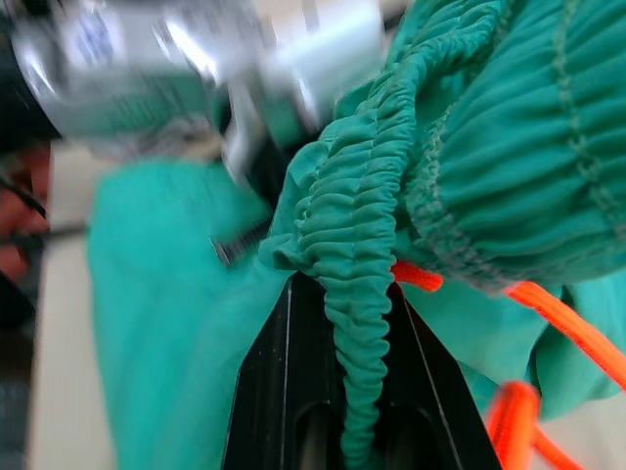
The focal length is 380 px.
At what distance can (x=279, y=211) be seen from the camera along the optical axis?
0.379 ft

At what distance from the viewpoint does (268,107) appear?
145 millimetres

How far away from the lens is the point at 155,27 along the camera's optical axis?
6.62 inches

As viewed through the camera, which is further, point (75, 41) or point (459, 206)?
point (75, 41)

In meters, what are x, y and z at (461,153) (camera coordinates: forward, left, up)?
(0.060, -0.023, 0.012)

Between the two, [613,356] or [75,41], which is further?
[75,41]

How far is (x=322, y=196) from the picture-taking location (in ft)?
0.26

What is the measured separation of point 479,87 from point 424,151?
0.54 inches

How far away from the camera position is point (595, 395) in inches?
5.47

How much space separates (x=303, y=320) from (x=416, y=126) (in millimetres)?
42

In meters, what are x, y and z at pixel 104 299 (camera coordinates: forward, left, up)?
(0.194, 0.106, -0.034)

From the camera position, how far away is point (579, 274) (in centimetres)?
6.1

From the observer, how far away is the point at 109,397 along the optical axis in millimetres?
168

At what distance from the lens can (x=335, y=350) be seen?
0.202ft

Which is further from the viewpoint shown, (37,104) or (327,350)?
(37,104)

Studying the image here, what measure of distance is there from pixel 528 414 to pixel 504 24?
11.3 cm

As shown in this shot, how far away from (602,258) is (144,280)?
0.19 meters
